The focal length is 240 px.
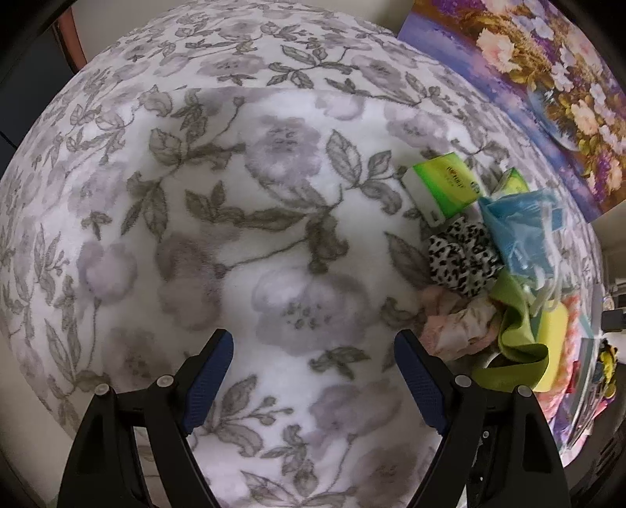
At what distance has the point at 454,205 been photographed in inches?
6.01

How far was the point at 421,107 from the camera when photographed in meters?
0.20

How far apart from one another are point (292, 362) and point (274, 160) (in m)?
0.14

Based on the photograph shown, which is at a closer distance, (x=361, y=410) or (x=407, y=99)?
(x=361, y=410)

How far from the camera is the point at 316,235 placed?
15.6 centimetres

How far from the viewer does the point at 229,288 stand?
14.1 centimetres

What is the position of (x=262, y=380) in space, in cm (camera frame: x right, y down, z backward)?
(-3.0, 6.9, -13.4)

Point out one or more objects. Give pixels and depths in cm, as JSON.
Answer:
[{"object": "floral blanket", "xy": [195, 234], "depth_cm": 14.3}, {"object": "tissue pack", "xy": [442, 187], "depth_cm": 15.4}]

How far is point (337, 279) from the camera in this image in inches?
6.03

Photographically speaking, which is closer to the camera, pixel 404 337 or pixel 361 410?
pixel 404 337

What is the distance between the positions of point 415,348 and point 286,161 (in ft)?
0.48

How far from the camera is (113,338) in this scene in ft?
0.39

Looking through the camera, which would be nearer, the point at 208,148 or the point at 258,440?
the point at 258,440

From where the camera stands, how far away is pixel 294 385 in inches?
5.39

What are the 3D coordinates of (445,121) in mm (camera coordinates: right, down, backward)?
(136, -151, -184)

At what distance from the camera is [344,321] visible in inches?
5.86

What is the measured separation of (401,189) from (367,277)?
0.257 feet

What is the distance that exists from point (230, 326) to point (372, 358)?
93 millimetres
